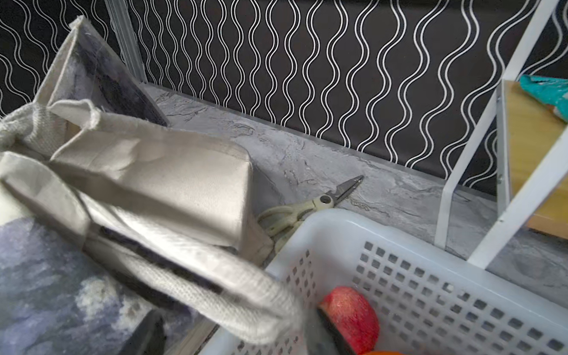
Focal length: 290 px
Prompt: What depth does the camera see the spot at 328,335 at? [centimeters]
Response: Its depth is about 9 centimeters.

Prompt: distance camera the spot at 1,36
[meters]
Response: About 0.48 meters.

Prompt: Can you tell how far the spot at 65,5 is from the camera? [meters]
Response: Maybe 0.56 meters.

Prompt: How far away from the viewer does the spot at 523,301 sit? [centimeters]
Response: 24 centimeters from the camera.

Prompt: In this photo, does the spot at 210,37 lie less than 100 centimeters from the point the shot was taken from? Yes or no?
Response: Yes

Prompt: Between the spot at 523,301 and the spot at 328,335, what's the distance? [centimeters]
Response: Approximately 22 centimeters.

